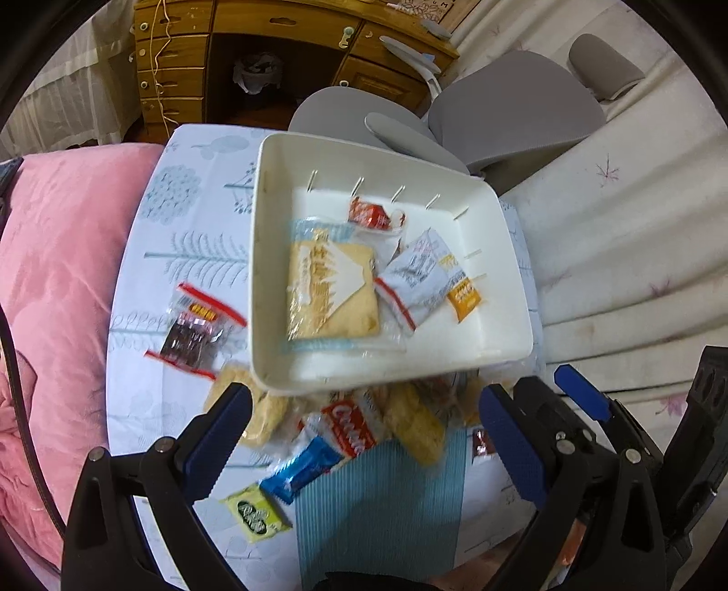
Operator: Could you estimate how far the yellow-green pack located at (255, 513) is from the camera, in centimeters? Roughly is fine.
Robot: 21 cm
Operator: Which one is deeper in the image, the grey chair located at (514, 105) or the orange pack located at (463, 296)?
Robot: the grey chair
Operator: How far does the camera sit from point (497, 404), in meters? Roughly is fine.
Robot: 0.09 m
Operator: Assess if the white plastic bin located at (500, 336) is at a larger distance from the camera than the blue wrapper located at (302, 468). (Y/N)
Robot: Y
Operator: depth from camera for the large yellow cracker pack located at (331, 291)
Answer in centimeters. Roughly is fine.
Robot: 28 cm
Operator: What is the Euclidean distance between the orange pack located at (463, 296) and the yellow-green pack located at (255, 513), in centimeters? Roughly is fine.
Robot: 36 cm
